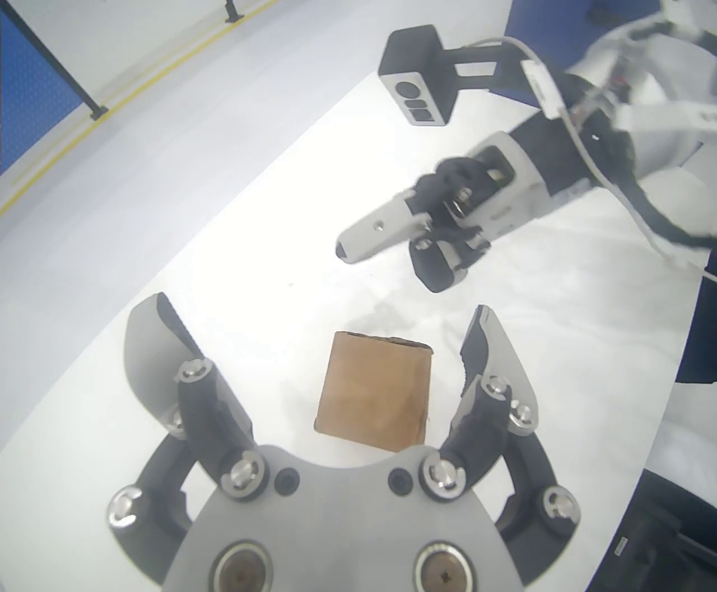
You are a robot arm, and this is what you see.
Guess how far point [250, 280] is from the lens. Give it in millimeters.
365 millimeters
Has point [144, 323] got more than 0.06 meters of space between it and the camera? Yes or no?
yes
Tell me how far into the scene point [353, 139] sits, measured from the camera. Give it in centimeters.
44.1 centimeters
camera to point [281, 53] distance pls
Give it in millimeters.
1900 millimeters
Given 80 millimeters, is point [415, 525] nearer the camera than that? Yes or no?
yes
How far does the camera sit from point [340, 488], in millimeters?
56 millimeters
